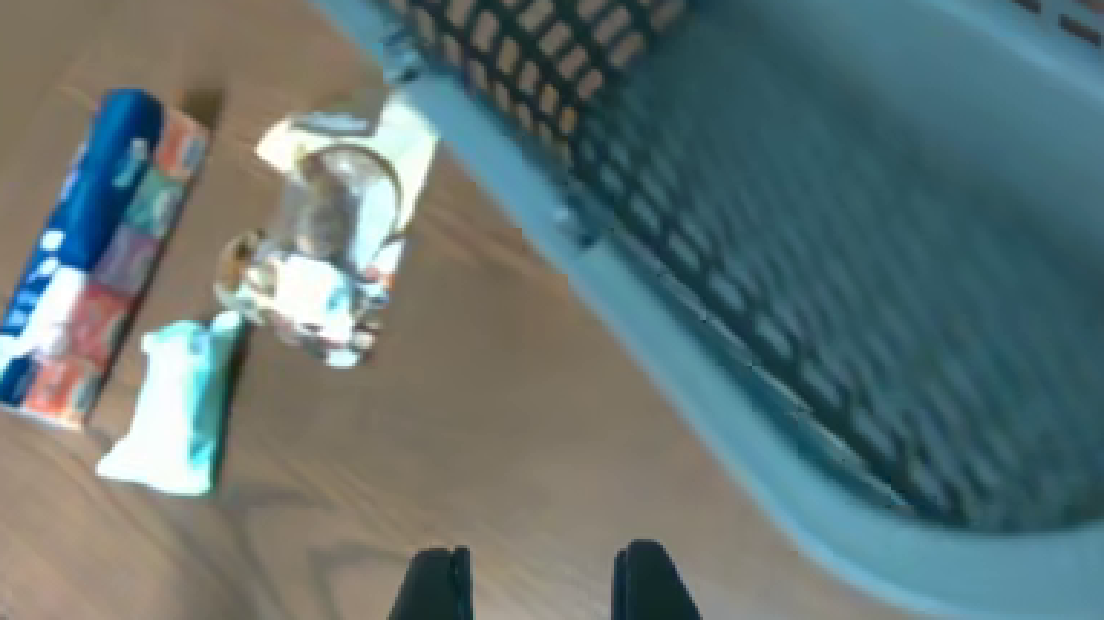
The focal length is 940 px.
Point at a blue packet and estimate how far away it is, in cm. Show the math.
Pixel: (76, 240)
Edge pixels: (22, 414), (163, 102)
Span in the image = √((163 − 22)² + (414 − 102)²) = 342 px
Real span ≈ 26.4 cm
Depth = focal length × real span ÷ span in the image = 940 × 26.4 ÷ 342 = 72.6 cm
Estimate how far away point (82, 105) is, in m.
0.906
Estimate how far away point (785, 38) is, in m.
0.560
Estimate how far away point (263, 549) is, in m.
0.613
